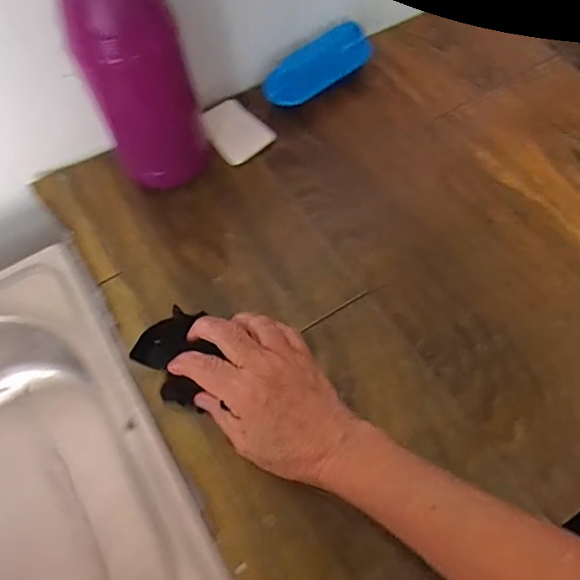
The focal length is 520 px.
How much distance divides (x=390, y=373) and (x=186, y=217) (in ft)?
0.786

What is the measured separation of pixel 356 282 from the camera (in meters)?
0.456

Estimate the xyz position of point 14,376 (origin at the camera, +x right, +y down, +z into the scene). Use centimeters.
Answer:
(-28.0, 8.8, 52.7)

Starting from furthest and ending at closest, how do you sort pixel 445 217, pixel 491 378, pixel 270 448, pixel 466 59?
pixel 466 59
pixel 445 217
pixel 491 378
pixel 270 448

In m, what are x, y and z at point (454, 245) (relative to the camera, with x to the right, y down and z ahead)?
(0.149, -0.040, 0.469)

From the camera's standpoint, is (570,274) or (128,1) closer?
(128,1)

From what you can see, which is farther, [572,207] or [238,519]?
[572,207]

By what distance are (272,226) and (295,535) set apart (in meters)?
0.263

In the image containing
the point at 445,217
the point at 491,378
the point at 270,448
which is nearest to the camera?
the point at 270,448

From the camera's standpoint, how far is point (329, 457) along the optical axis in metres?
0.343

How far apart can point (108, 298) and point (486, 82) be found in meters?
0.451

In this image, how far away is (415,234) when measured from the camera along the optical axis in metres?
0.475

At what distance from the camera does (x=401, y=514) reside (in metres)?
0.320

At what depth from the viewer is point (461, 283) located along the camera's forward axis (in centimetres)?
45.3

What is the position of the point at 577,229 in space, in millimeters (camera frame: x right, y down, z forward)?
(262, -55, 472)

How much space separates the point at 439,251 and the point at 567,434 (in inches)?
7.03

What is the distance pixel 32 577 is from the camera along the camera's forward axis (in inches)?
18.67

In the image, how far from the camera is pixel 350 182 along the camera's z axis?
50.5 cm

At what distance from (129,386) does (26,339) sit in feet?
0.512

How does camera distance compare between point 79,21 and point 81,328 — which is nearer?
point 79,21

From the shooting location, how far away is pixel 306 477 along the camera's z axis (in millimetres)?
350

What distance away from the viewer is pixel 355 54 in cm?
54.8

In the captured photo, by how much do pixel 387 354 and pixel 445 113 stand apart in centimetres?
27.6
